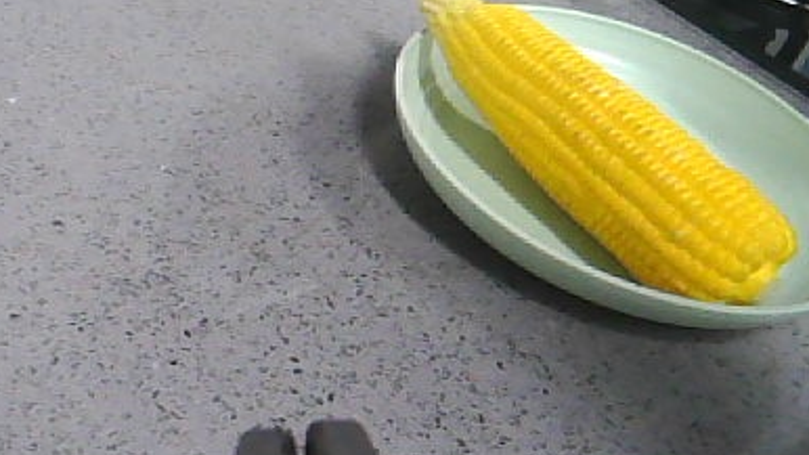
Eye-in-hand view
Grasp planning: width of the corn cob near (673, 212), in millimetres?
The corn cob near (673, 212): about 48 millimetres.
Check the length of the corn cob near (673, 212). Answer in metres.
I make the corn cob near (673, 212) about 0.173 metres.
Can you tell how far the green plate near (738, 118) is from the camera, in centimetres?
The depth is 46.9 centimetres.
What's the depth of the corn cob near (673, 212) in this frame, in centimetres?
About 35.1 centimetres from the camera.
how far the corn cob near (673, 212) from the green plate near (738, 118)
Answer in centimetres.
~14.6 centimetres
